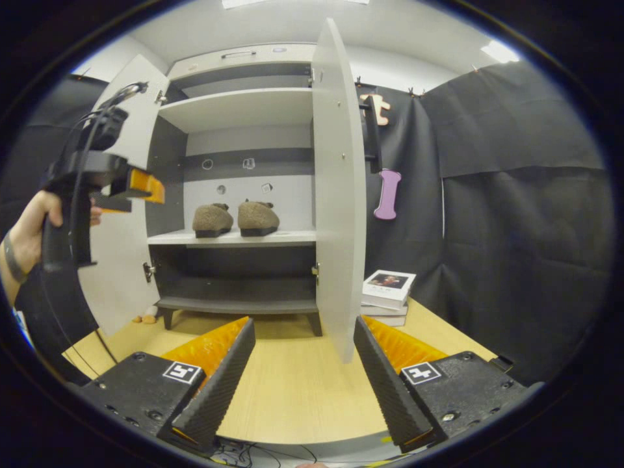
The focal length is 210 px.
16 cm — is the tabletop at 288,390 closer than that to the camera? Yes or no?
No
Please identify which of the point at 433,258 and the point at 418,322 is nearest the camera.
The point at 418,322
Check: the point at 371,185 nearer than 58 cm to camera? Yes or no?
No
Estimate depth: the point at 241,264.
73.2 cm
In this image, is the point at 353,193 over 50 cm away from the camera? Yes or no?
No
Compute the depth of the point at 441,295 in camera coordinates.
110.2 cm
